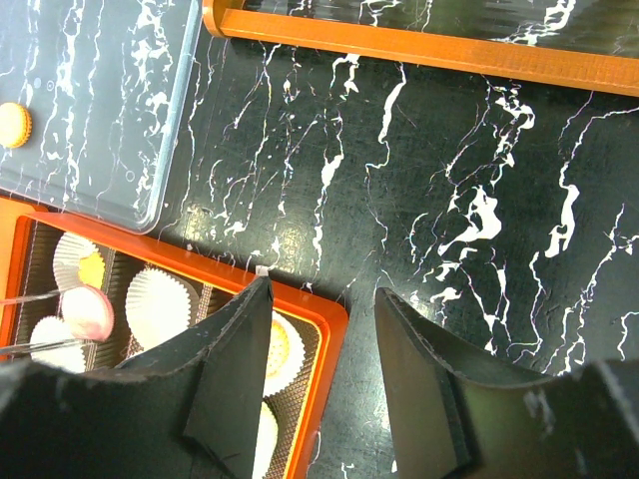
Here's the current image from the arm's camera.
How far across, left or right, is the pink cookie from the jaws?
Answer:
Left by 21.5 centimetres
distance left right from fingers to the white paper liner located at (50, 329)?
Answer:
Left by 26.9 centimetres
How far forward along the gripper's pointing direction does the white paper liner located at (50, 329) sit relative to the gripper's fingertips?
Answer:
10.2 centimetres
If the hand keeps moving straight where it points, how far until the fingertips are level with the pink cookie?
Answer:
10.3 centimetres
